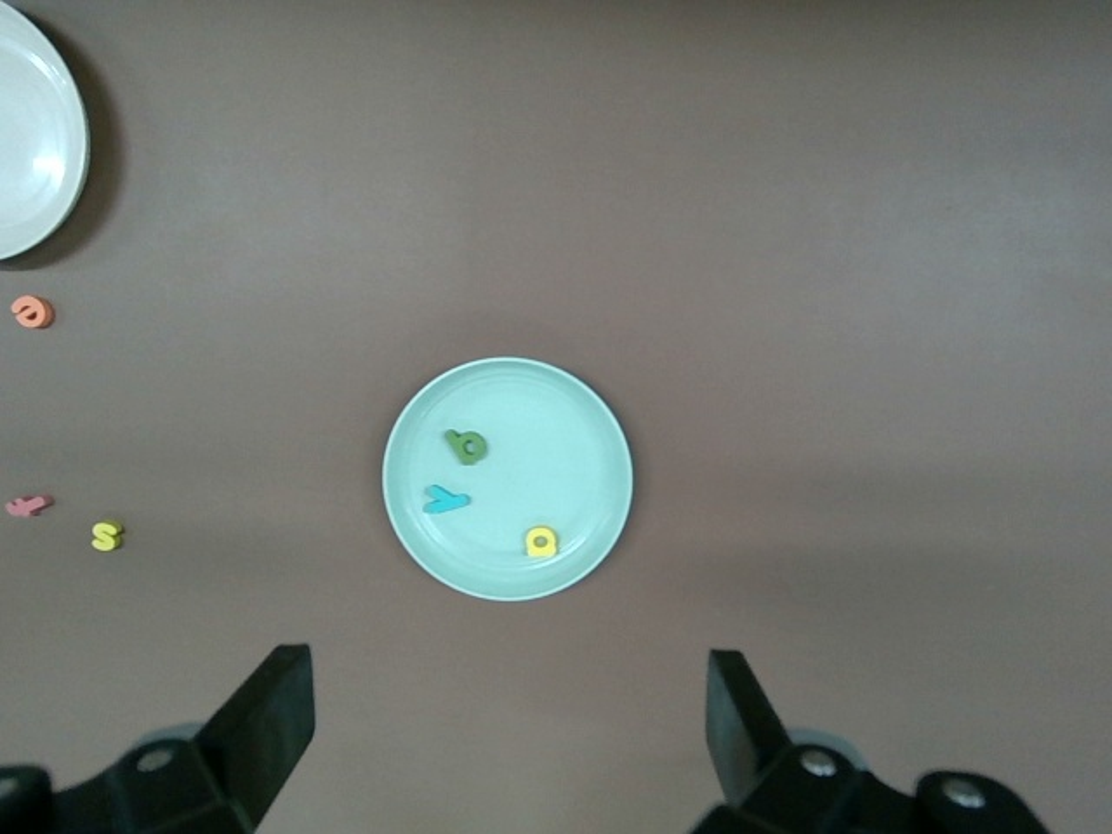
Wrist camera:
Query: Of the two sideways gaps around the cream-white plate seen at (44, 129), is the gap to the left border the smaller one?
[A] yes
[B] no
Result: A
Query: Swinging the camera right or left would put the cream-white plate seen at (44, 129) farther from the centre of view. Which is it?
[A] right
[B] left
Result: A
